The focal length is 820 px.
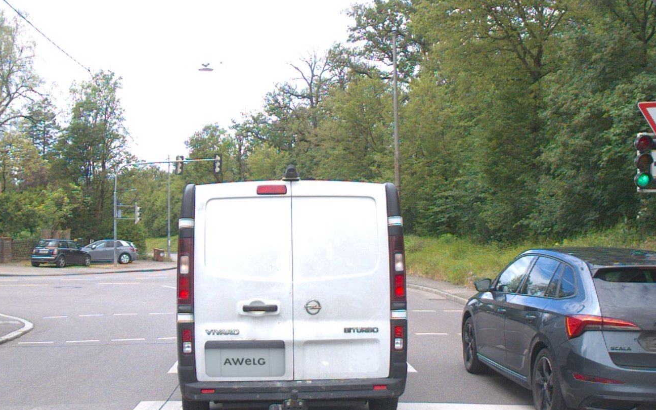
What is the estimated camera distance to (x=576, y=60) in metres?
22.9

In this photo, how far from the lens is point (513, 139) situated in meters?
30.2

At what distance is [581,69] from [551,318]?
17.3 metres

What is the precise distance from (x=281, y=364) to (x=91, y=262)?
132 feet

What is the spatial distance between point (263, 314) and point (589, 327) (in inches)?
101

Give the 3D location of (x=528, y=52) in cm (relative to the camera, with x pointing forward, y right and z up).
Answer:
(3056, 738, 534)

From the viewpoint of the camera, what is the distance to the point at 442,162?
39486 millimetres

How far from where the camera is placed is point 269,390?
19.5ft

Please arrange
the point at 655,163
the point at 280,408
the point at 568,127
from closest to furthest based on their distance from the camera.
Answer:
the point at 280,408, the point at 655,163, the point at 568,127

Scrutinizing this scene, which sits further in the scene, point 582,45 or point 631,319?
point 582,45

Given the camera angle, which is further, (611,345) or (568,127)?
(568,127)

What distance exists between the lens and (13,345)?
1199 cm

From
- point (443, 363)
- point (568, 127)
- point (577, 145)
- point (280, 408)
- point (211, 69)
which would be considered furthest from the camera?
point (211, 69)

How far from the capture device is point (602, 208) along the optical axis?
29091 millimetres

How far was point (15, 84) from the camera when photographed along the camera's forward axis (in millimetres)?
61596

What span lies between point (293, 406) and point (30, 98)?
62.7 m

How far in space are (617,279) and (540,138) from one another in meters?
23.8

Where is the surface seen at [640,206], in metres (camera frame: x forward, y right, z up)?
(22.77, 8.58, -0.04)

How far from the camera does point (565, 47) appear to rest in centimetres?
2295

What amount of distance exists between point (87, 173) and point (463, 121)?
113ft

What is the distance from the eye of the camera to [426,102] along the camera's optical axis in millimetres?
39840

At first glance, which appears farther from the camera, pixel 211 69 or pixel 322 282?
pixel 211 69

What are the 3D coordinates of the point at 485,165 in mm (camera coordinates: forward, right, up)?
(31145, 5954, 1436)
